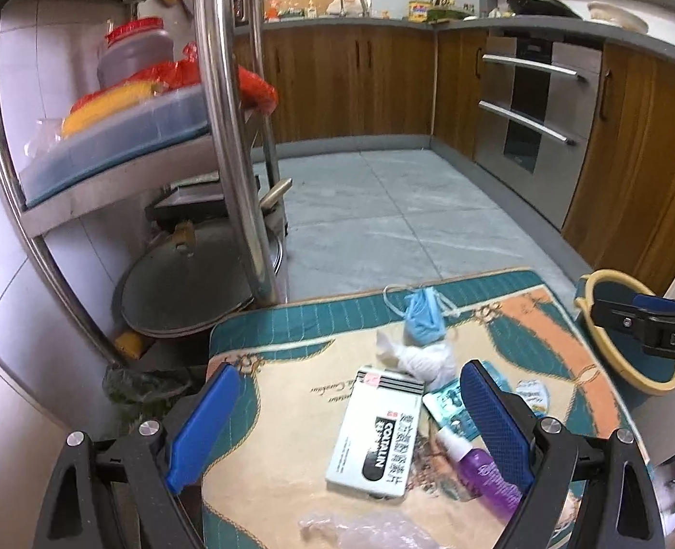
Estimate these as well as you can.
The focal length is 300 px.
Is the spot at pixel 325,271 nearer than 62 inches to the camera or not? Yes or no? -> Yes.
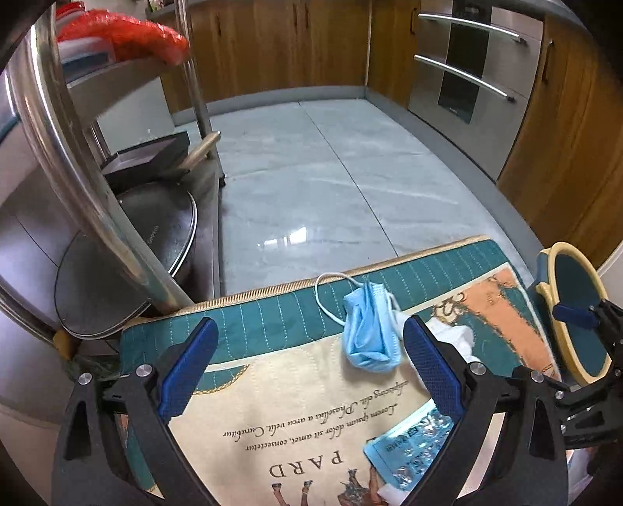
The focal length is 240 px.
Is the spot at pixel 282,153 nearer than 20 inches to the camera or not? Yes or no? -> No.
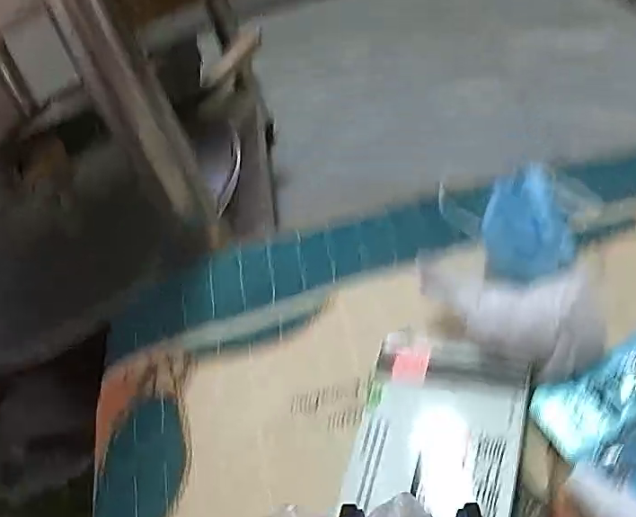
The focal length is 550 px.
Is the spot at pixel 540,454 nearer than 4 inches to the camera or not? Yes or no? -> No.
